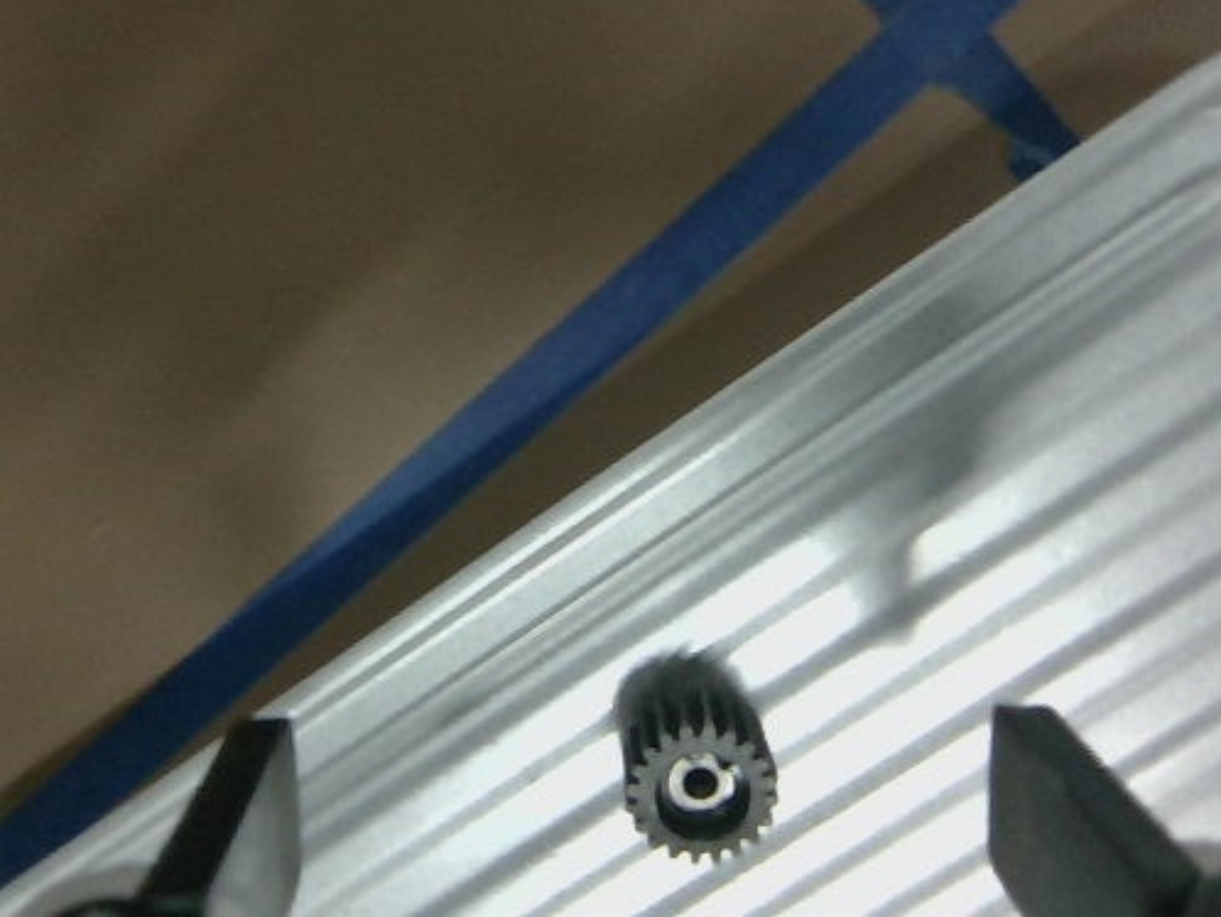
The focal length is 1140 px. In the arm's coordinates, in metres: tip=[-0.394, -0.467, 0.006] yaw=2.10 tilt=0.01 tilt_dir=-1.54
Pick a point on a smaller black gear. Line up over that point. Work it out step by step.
Smaller black gear: pixel (697, 756)
Going straight down, the gripper lands at: (632, 712)
Gap right in the image ≈ 0.009 m
Gap up in the image ≈ -0.004 m
Image right, in the arm's axes = (cos(yaw), sin(yaw)) = (cos(2.10), sin(2.10)) = (-0.505, 0.863)
Image up, in the arm's axes = (-sin(yaw), cos(yaw)) = (-0.863, -0.505)
Move = gap right · image right + gap up · image up = 0.009 · (-0.505, 0.863) + (-0.004) · (-0.863, -0.505) = (-0.001, 0.010) m
Target = tip + move = (-0.394, -0.467) + (-0.001, 0.010) = (-0.395, -0.457) m
Length of the move = √((-0.001)² + 0.010²) = 0.010 m
Lined up before the move (within 0.02 m)? 0.010 < 0.02, so yes
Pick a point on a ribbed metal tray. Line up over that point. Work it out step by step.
Ribbed metal tray: pixel (1033, 476)
Going straight down, the gripper lands at: (632, 712)
Gap right in the image ≈ 0.058 m
Gap up in the image ≈ 0.036 m
Image right, in the arm's axes = (cos(yaw), sin(yaw)) = (cos(2.10), sin(2.10)) = (-0.505, 0.863)
Image up, in the arm's axes = (-sin(yaw), cos(yaw)) = (-0.863, -0.505)
Move = gap right · image right + gap up · image up = 0.058 · (-0.505, 0.863) + 0.036 · (-0.863, -0.505) = (-0.060, 0.032) m
Target = tip + move = (-0.394, -0.467) + (-0.060, 0.032) = (-0.454, -0.435) m
Length of the move = √((-0.060)² + 0.032²) = 0.068 m
Lined up before the move (within 0.02 m)? 0.068 ≥ 0.02, so no
